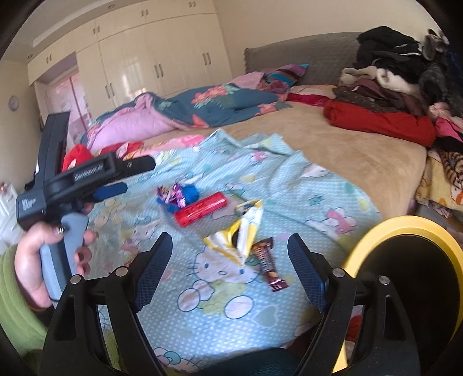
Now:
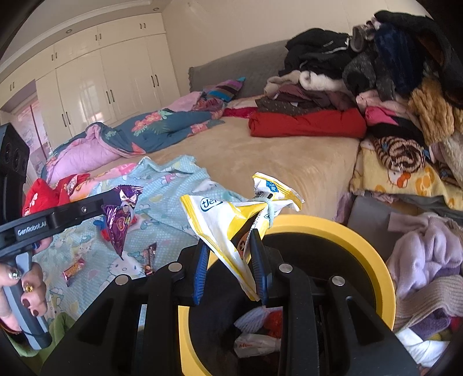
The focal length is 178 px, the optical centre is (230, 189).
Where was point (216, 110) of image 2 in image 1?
[282, 92]
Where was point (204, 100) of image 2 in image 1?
[265, 81]
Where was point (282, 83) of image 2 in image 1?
[359, 76]
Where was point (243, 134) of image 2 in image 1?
[319, 121]
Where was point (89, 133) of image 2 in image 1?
[139, 102]
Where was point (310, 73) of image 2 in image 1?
[386, 71]
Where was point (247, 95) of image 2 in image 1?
[310, 82]
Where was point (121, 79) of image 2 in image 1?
[171, 55]
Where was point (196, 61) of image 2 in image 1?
[253, 42]
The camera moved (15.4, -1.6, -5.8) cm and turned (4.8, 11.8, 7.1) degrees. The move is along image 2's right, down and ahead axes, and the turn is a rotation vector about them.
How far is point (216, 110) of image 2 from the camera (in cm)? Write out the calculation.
Same point in image 1: (282, 92)
Lens distortion: too large to triangulate
Estimated depth ≈ 125.8 cm
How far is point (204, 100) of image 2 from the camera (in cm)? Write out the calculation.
Same point in image 1: (265, 81)
Lens distortion: too large to triangulate
Estimated depth ≈ 153.8 cm
